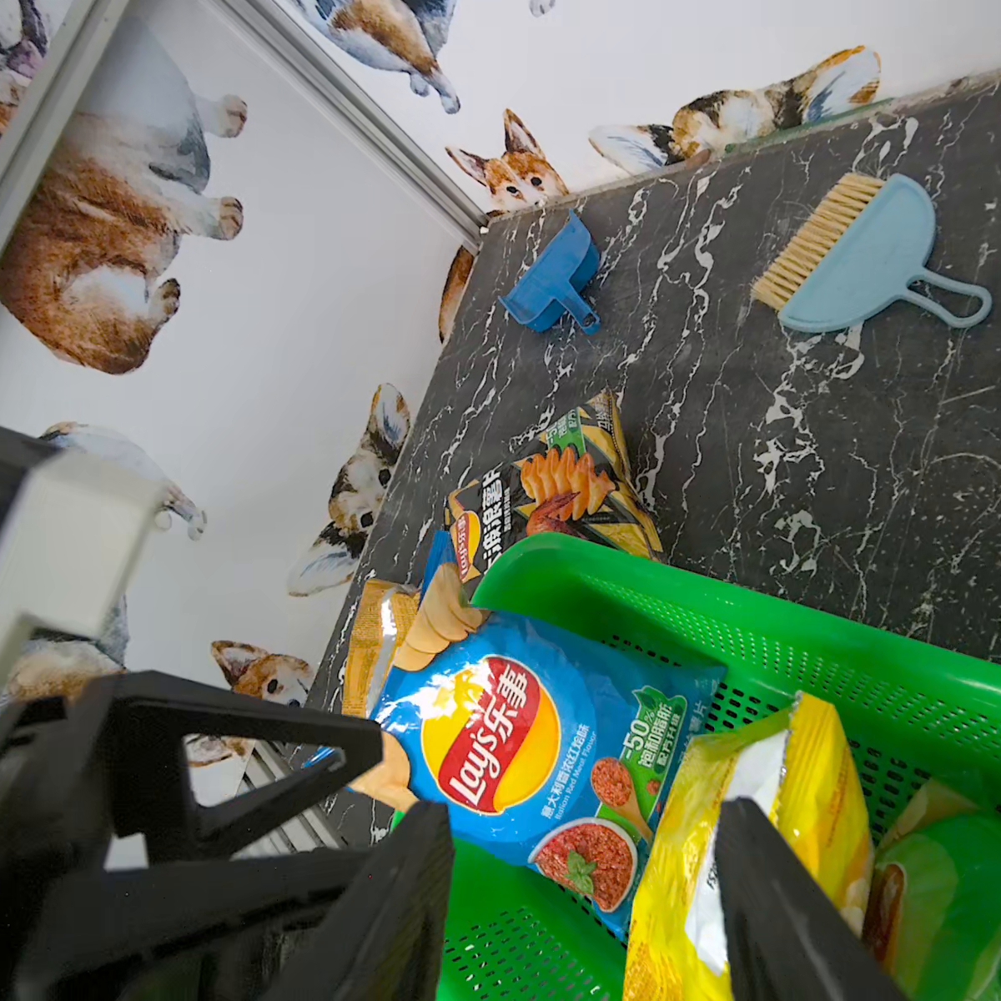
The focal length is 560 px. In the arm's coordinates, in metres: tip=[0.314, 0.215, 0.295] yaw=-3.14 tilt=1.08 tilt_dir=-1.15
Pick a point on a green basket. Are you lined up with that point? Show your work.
Green basket: pixel (950, 714)
Going straight down, the gripper lands at: (892, 824)
Offset right in the image ≈ 0.037 m
Offset up in the image ≈ 0.040 m
Image right, in the arm's axes = (cos(yaw), sin(yaw)) = (cos(-3.14), sin(-3.14)) = (-1.000, -0.002)
Image up, in the arm's axes = (-sin(yaw), cos(yaw)) = (0.002, -1.000)
Move = offset right * image right + offset up * image up = 0.037 * (-1.000, -0.002) + 0.040 * (0.002, -1.000) = (-0.037, -0.040) m
Goal = tip + move = (0.314, 0.215) + (-0.037, -0.040) = (0.277, 0.175) m
Distance to move = sqrt((-0.037)^2 + (-0.040)^2) = 0.054 m
Lined up (within 0.02 m)? 0.054 >= 0.02, so no
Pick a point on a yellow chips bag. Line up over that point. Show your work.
Yellow chips bag: pixel (783, 762)
Going straight down, the gripper lands at: (892, 824)
Offset right in the image ≈ 0.005 m, after correcting for the viewing angle (in raw pixels, the point is left of the landing spot)
Offset up in the image ≈ 0.015 m
Image right, in the arm's axes = (cos(yaw), sin(yaw)) = (cos(-3.14), sin(-3.14)) = (-1.000, -0.002)
Image up, in the arm's axes = (-sin(yaw), cos(yaw)) = (0.002, -1.000)
Move = offset right * image right + offset up * image up = 0.005 * (-1.000, -0.002) + 0.015 * (0.002, -1.000) = (-0.005, -0.015) m
Goal = tip + move = (0.314, 0.215) + (-0.005, -0.015) = (0.309, 0.200) m
Distance to move = sqrt((-0.005)^2 + (-0.015)^2) = 0.016 m
Lined up before the move (within 0.02 m)? 0.016 < 0.02, so yes
